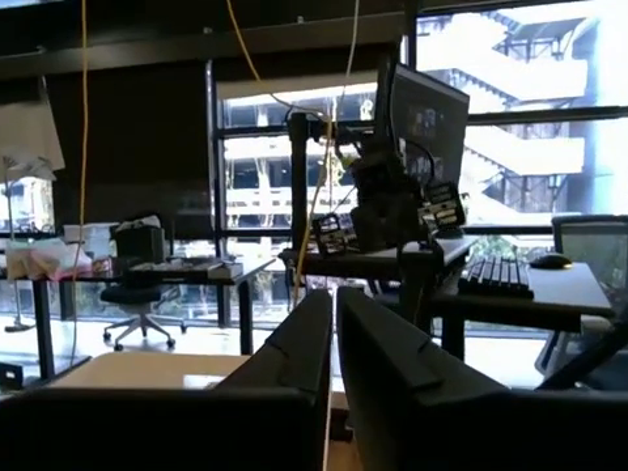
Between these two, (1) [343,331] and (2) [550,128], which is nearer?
(1) [343,331]

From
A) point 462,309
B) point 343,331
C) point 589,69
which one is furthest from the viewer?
point 589,69

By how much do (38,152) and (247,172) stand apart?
173.0cm

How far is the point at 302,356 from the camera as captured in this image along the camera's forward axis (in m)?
0.069

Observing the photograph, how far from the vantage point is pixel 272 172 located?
10.666 feet

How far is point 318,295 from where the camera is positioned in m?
0.098

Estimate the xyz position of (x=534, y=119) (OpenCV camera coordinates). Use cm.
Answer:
(152.0, -80.1, 303.3)

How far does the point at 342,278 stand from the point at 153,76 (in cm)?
268.6

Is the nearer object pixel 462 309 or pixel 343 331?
pixel 343 331

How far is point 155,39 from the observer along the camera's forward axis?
3127 millimetres

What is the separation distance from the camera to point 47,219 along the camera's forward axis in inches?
131.18

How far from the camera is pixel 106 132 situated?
3.228 m

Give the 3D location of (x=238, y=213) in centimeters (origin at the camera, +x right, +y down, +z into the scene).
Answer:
(-59.4, -16.8, 328.7)

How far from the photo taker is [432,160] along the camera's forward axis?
4.358 feet

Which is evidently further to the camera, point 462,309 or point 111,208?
point 111,208

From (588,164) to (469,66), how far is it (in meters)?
1.070

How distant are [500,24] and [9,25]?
3753 mm

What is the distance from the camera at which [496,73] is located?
3.041 metres

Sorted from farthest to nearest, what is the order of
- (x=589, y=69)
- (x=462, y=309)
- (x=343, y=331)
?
(x=589, y=69) → (x=462, y=309) → (x=343, y=331)

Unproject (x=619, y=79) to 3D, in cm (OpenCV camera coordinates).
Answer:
(204.4, -104.9, 297.4)

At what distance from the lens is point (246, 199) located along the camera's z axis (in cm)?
328.0

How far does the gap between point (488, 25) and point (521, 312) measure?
2714 millimetres

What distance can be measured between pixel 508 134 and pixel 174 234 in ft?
8.380
